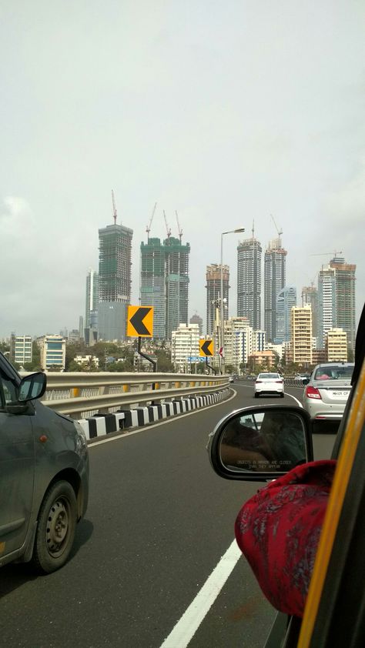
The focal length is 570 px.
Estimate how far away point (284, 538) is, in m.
1.057
